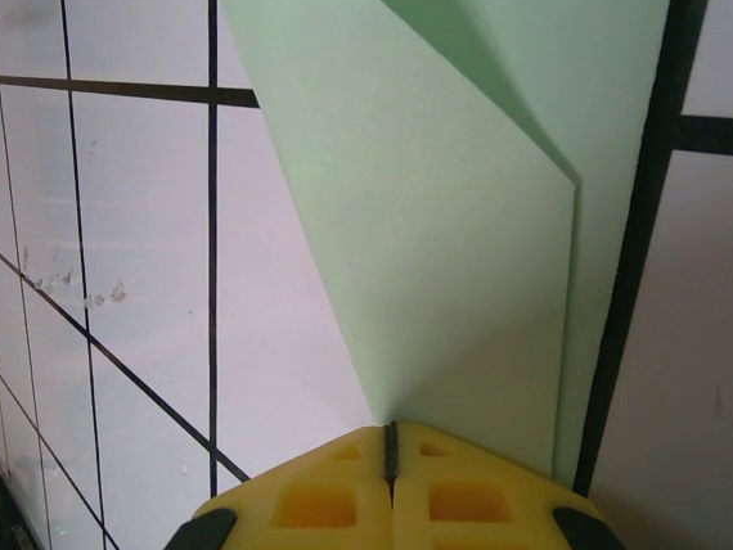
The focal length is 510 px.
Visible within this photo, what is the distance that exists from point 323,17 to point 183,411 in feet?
0.418

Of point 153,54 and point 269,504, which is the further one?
point 153,54

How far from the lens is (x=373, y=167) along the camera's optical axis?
0.086 m

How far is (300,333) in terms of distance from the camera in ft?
0.373

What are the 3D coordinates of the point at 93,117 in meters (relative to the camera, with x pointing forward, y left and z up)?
(0.176, 0.094, 0.054)

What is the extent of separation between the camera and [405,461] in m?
0.075

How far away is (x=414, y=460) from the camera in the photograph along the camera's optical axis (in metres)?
0.076

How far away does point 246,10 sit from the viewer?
100mm

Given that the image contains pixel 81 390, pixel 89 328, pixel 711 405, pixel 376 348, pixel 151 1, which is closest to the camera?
pixel 711 405

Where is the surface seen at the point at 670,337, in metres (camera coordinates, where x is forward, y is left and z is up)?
(0.062, -0.038, -0.008)

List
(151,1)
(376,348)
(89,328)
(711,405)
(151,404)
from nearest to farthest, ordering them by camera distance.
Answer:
(711,405) → (376,348) → (151,1) → (151,404) → (89,328)

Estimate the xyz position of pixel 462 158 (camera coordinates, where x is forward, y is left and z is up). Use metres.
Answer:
(0.074, -0.014, 0.017)

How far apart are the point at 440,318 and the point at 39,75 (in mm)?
211

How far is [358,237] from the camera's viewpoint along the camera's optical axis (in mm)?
91

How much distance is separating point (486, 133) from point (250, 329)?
81 millimetres

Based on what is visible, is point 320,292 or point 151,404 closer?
point 320,292

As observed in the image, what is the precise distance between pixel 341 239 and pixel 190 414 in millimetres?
96

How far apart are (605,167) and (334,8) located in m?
0.052

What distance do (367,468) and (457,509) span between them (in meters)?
0.014

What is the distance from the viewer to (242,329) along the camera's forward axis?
0.130m

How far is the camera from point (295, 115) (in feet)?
0.313

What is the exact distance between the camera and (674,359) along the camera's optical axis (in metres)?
0.062

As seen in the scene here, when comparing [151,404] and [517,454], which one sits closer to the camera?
[517,454]
